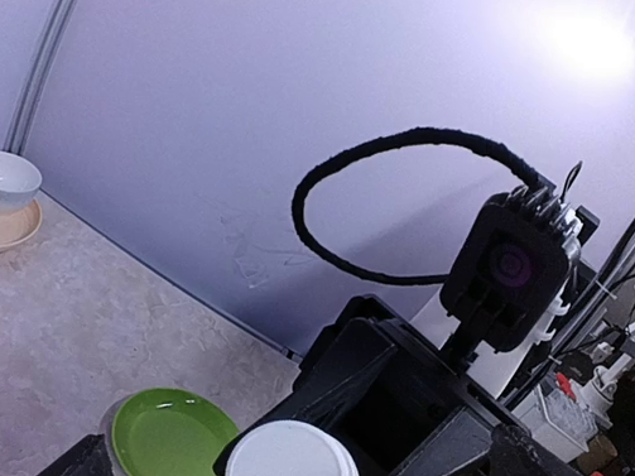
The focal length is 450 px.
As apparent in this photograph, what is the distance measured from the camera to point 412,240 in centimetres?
67.4

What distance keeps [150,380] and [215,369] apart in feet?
0.330

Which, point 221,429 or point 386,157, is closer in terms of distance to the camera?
point 221,429

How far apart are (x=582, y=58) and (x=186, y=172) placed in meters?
0.646

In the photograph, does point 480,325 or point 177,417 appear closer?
point 480,325

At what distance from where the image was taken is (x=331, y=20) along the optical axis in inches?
23.28

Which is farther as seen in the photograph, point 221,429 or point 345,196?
point 345,196

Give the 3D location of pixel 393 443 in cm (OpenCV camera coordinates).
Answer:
(3.1, 8.2, 16.5)

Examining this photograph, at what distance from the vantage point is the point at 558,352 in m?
0.664

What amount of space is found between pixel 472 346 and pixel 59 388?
0.417 meters

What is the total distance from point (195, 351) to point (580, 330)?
60.5cm

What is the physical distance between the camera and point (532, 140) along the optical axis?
59.8 cm

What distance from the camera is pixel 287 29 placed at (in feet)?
1.984

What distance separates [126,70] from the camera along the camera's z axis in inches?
25.91

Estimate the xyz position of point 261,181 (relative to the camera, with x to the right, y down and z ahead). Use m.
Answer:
(-0.085, -0.088, 0.681)

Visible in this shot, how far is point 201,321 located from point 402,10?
53.4cm

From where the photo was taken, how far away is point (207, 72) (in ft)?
2.106

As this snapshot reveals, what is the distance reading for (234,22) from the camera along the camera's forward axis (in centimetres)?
61.2

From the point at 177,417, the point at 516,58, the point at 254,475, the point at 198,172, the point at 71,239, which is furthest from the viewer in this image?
the point at 198,172

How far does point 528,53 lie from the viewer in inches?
22.05

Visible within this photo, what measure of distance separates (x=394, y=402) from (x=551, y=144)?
1.874 feet

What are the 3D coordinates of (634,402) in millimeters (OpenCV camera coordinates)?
(2691, 1367, 2933)

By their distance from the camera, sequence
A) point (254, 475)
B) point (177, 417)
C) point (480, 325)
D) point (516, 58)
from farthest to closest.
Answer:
1. point (516, 58)
2. point (177, 417)
3. point (480, 325)
4. point (254, 475)
